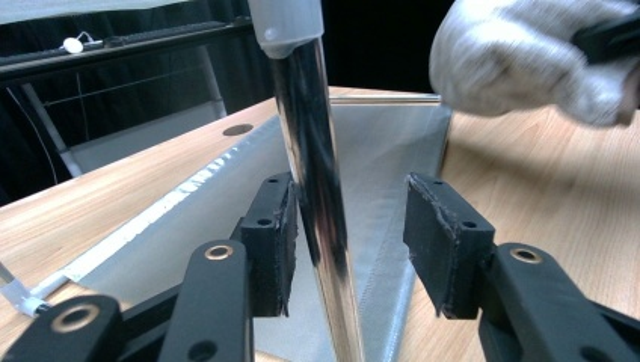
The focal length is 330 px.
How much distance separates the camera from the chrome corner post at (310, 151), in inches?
3.0
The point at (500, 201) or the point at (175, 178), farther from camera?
point at (175, 178)
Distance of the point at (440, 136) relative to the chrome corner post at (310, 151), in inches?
14.5
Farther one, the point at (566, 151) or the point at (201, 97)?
point at (201, 97)
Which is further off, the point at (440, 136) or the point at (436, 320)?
point at (440, 136)
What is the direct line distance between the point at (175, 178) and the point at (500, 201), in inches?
14.1
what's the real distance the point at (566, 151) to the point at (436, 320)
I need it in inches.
10.3
